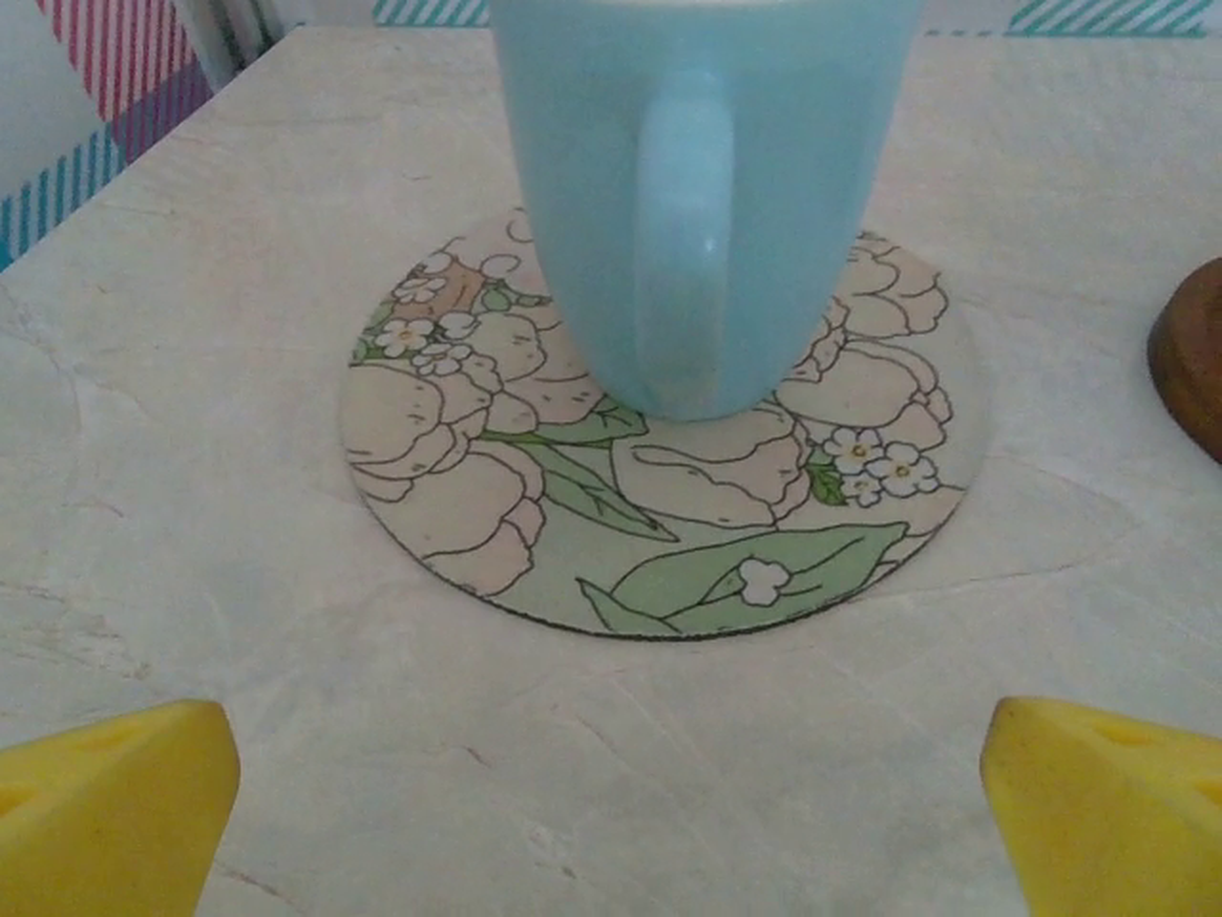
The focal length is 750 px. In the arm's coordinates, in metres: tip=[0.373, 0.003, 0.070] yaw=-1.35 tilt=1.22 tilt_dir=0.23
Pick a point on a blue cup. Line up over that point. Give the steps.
Blue cup: pixel (697, 138)
Going straight down, the gripper lands at: (613, 867)
Offset right in the picture: about 0.016 m
Offset up in the picture: about 0.071 m
Picture right, in the arm's axes = (cos(yaw), sin(yaw)) = (cos(-1.35), sin(-1.35)) = (0.219, -0.976)
Picture up, in the arm's axes = (-sin(yaw), cos(yaw)) = (0.976, 0.219)
Move = offset right * picture right + offset up * picture up = 0.016 * (0.219, -0.976) + 0.071 * (0.976, 0.219) = (0.073, 0.000) m
Goal = tip + move = (0.373, 0.003) + (0.073, 0.000) = (0.446, 0.003) m
Length of the move = sqrt(0.073^2 + 0.000^2) = 0.073 m
Lined up before moving (within 0.02 m)? 0.073 >= 0.02, so no
